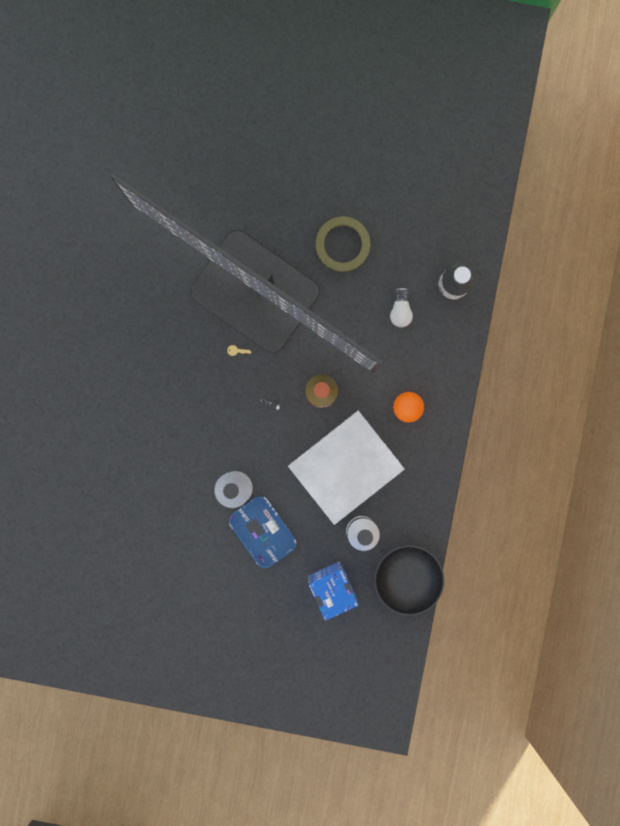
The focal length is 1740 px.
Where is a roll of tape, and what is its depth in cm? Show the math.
Location: (353, 226)
Endpoints: (316, 244), (370, 244)
Apparent size = 370 − 316 = 54 px
Real size ≈ 10.7 cm
Depth = focal length × real size ÷ apparent size = 1740 × 10.7 ÷ 54 = 344.8 cm
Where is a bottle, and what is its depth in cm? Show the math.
Location: (455, 281)
Endpoints: (444, 272), (466, 293)
Apparent size = √((466 − 444)² + (293 − 272)²) = 30 px
Real size ≈ 5.7 cm
Depth = focal length × real size ÷ apparent size = 1740 × 5.7 ÷ 30 = 330.6 cm
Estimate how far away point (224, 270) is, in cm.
346.7
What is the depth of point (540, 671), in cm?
405.9
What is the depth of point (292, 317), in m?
3.46
